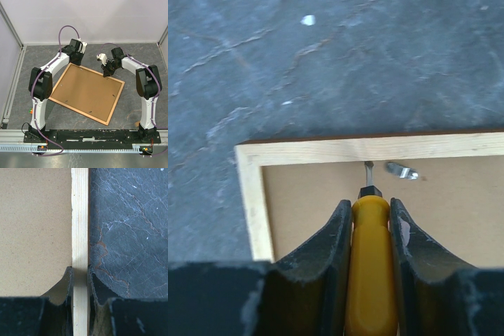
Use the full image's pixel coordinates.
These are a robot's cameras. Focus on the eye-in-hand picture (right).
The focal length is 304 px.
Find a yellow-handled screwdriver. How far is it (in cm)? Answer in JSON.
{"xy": [371, 265], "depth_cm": 7.4}
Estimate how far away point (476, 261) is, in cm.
22.2
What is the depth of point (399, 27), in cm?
19.5
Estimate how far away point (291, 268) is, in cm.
7.1
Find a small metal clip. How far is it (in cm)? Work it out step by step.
Location: (401, 170)
Endpoints: (385, 165), (418, 177)
Size in the image = √((418 - 385)² + (177 - 165)²) = 35 px
Real size ≈ 2.3 cm
Depth = focal length × real size / size in the image = 304 × 2.3 / 35 = 20.0 cm
